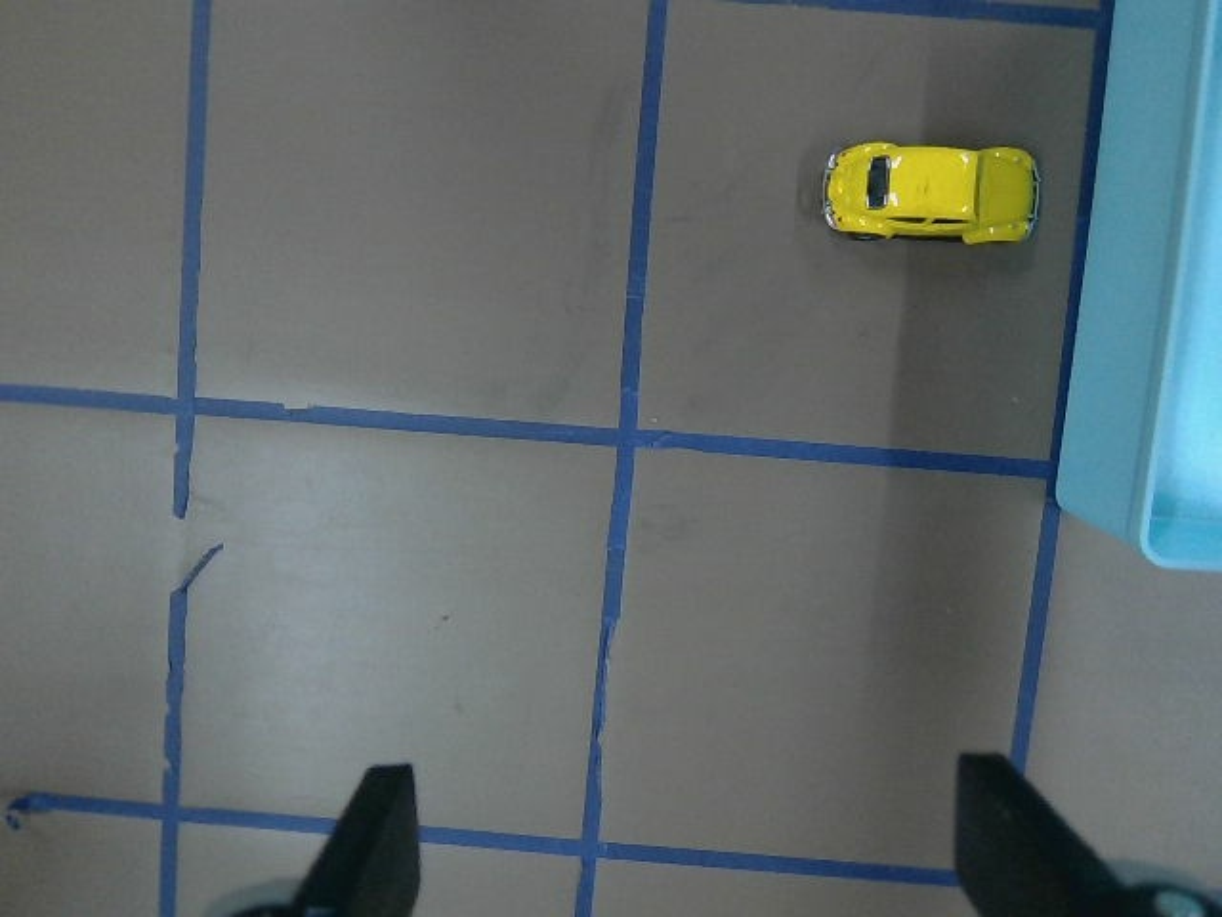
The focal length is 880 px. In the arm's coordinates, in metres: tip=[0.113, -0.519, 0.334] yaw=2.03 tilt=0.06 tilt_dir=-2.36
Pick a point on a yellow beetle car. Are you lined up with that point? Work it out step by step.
Yellow beetle car: at (884, 190)
Where the gripper would land: (651, 541)
Gap right in the image ≈ 0.122 m
Gap up in the image ≈ 0.184 m
Image right, in the arm's axes = (cos(yaw), sin(yaw)) = (cos(2.03), sin(2.03)) = (-0.443, 0.896)
Image up, in the arm's axes = (-sin(yaw), cos(yaw)) = (-0.896, -0.443)
Move = gap right · image right + gap up · image up = 0.122 · (-0.443, 0.896) + 0.184 · (-0.896, -0.443) = (-0.219, 0.028) m
New position = tip + move = (0.113, -0.519) + (-0.219, 0.028) = (-0.106, -0.491) m
Distance to move = √((-0.219)² + 0.028²) = 0.221 m
Lined up (within 0.02 m)? 0.221 ≥ 0.02, so no
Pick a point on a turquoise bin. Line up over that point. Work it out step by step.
Turquoise bin: at (1138, 476)
Where the gripper would land: (651, 541)
Gap right in the image ≈ 0.218 m
Gap up in the image ≈ 0.039 m
Image right, in the arm's axes = (cos(yaw), sin(yaw)) = (cos(2.03), sin(2.03)) = (-0.443, 0.896)
Image up, in the arm's axes = (-sin(yaw), cos(yaw)) = (-0.896, -0.443)
Move = gap right · image right + gap up · image up = 0.218 · (-0.443, 0.896) + 0.039 · (-0.896, -0.443) = (-0.132, 0.178) m
New position = tip + move = (0.113, -0.519) + (-0.132, 0.178) = (-0.019, -0.341) m
Distance to move = √((-0.132)² + 0.178²) = 0.222 m
Lined up before moving (within 0.02 m)? 0.222 ≥ 0.02, so no
